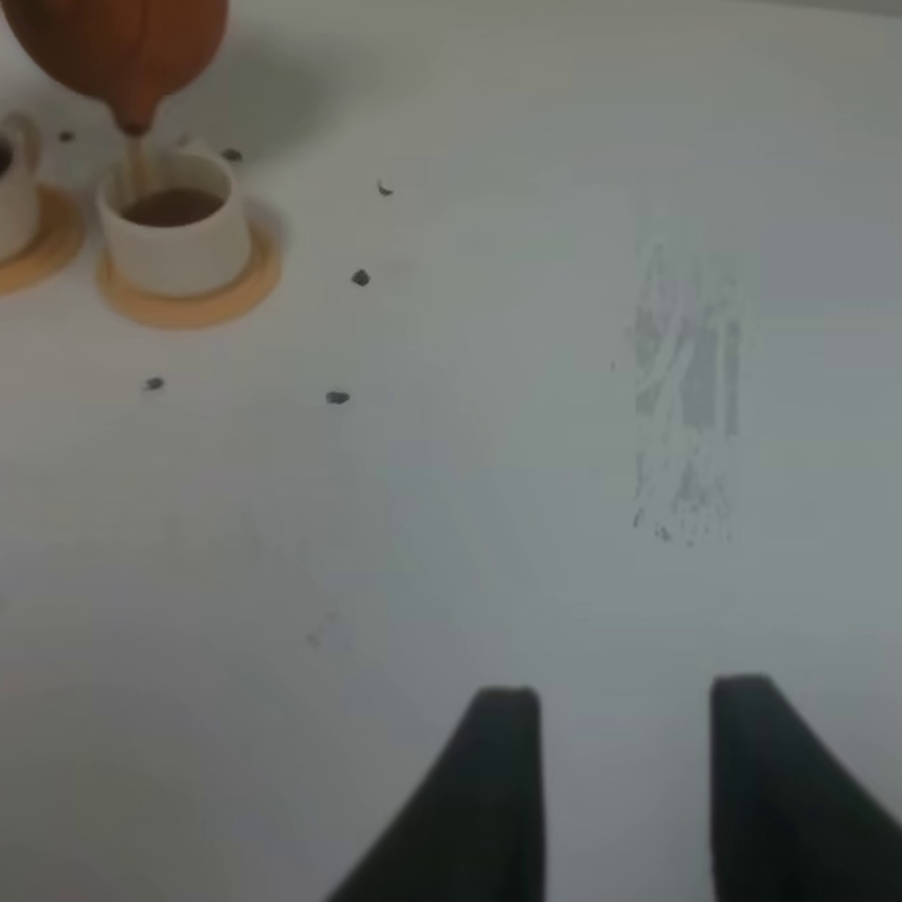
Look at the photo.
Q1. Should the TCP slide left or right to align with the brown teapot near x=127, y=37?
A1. left

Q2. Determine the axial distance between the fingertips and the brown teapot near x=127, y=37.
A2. 35.6 cm

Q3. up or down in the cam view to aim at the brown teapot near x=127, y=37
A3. up

